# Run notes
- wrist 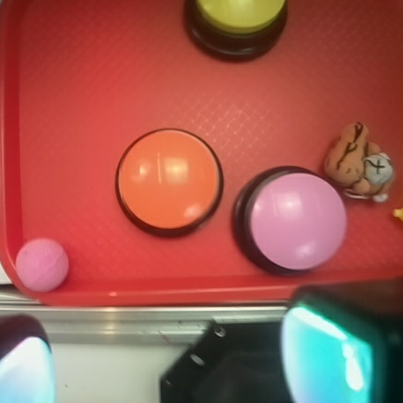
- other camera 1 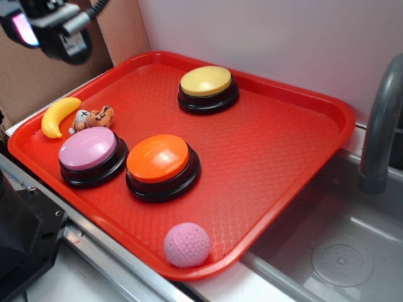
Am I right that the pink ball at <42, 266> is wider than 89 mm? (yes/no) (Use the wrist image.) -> no
